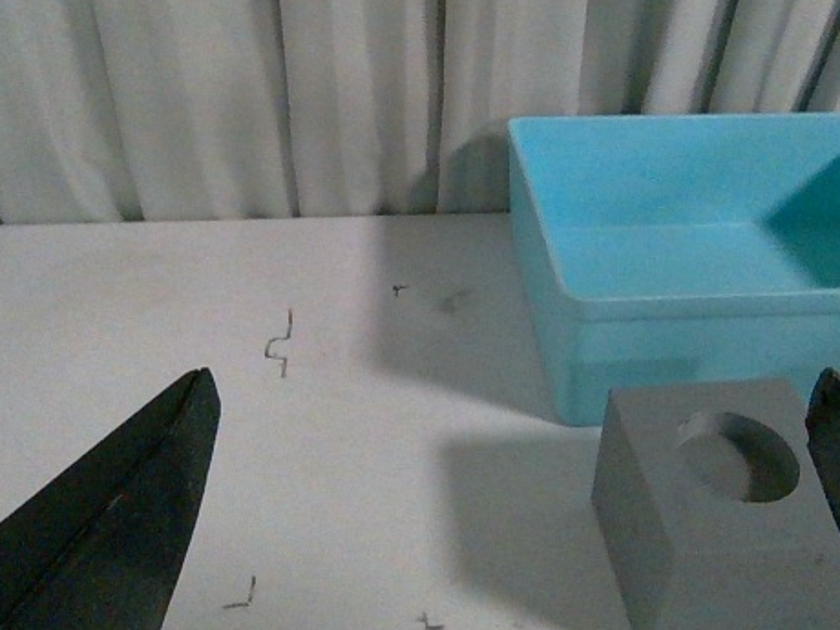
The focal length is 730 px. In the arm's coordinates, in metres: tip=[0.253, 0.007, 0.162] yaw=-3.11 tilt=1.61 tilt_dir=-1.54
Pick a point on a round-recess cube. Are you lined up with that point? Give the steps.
Round-recess cube: at (725, 525)
Spot straight below the gripper: below the image
Offset right in the image ≈ 0.108 m
Offset up in the image ≈ 0.114 m
Image right, in the arm's axes = (cos(yaw), sin(yaw)) = (cos(-3.11), sin(-3.11)) = (-1.000, -0.032)
Image up, in the arm's axes = (-sin(yaw), cos(yaw)) = (0.032, -1.000)
Move = offset right × image right + offset up × image up = 0.108 × (-1.000, -0.032) + 0.114 × (0.032, -1.000) = (-0.104, -0.117) m
Goal = tip + move = (0.253, 0.007) + (-0.104, -0.117) = (0.149, -0.110) m
Distance to move = √((-0.104)² + (-0.117)²) = 0.157 m
Lined up (within 0.02 m)? 0.157 ≥ 0.02, so no
